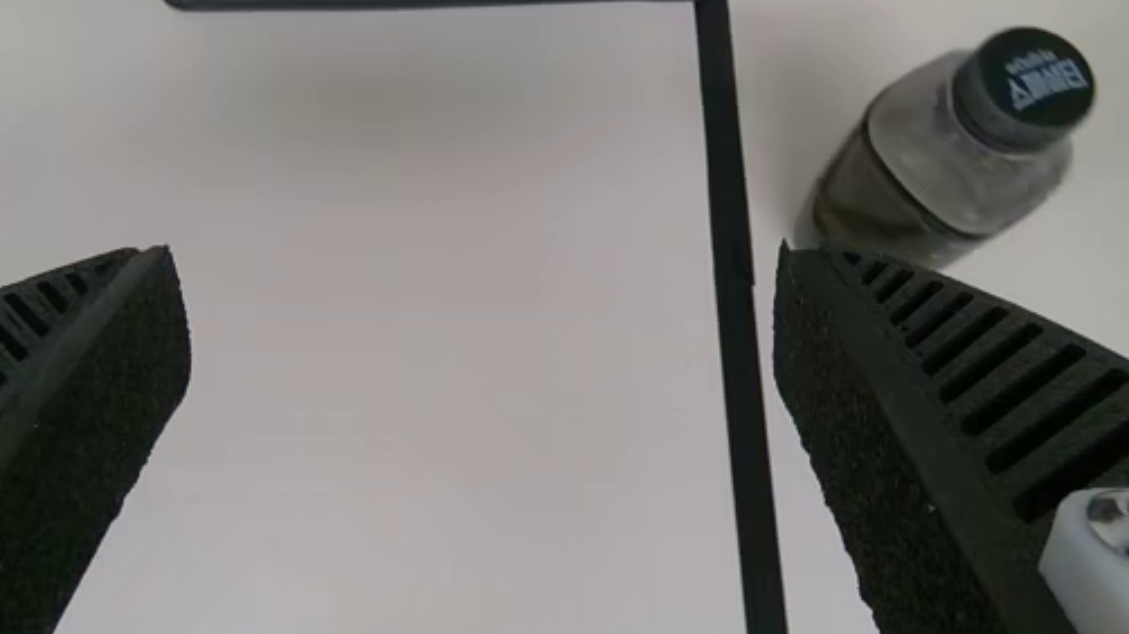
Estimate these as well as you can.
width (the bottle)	6.4cm
